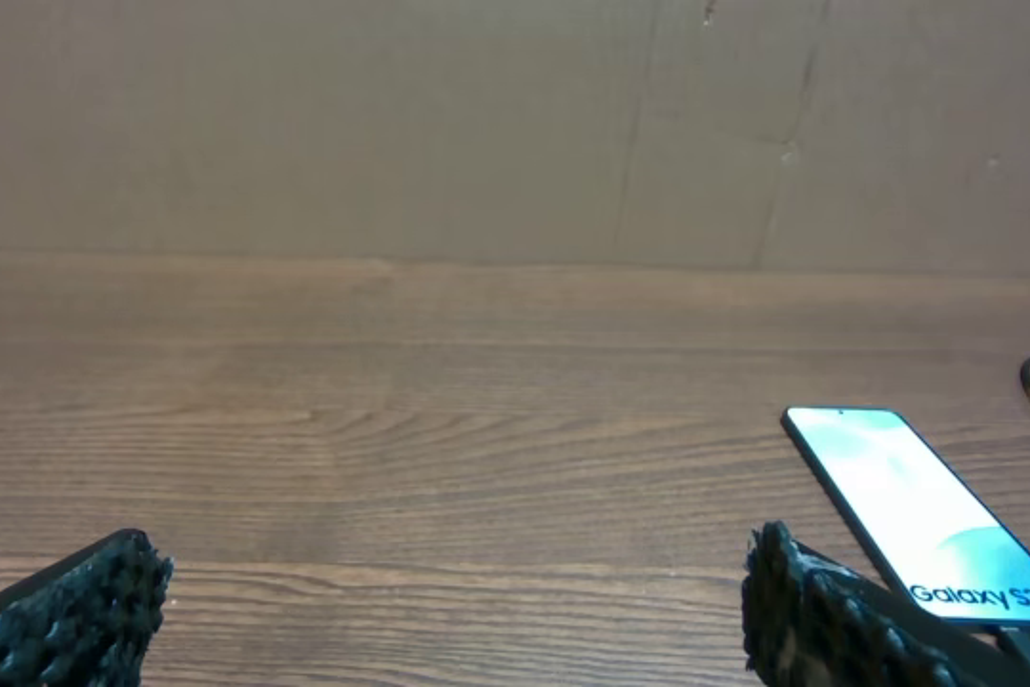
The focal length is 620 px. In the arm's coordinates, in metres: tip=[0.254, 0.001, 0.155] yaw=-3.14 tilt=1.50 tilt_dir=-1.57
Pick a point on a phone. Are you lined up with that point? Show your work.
Phone: at (918, 506)
Spot straight below the gripper: below the image
Gap right in the image ≈ 0.254 m
Gap up in the image ≈ 0.179 m
Image right, in the arm's axes = (cos(yaw), sin(yaw)) = (cos(-3.14), sin(-3.14)) = (-1.000, -0.002)
Image up, in the arm's axes = (-sin(yaw), cos(yaw)) = (0.002, -1.000)
Move = gap right × image right + gap up × image up = 0.254 × (-1.000, -0.002) + 0.179 × (0.002, -1.000) = (-0.254, -0.180) m
Goal = tip + move = (0.254, 0.001) + (-0.254, -0.180) = (0.000, -0.179) m
Distance to move = √((-0.254)² + (-0.180)²) = 0.311 m
Lined up (within 0.02 m)? 0.311 ≥ 0.02, so no
